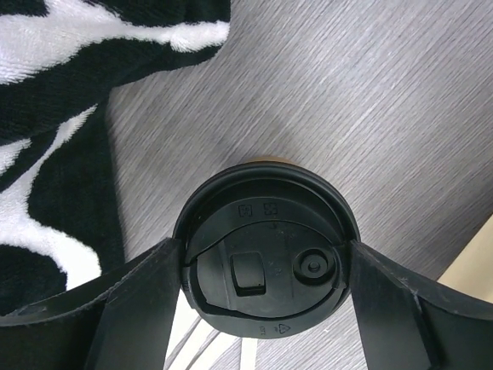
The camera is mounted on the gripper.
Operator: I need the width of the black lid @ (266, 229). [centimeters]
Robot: A gripper closing on the black lid @ (266, 229) needs an opening of about 8 cm.
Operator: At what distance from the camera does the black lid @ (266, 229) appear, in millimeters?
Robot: From the viewpoint of this photo, the black lid @ (266, 229) is 140 mm away.
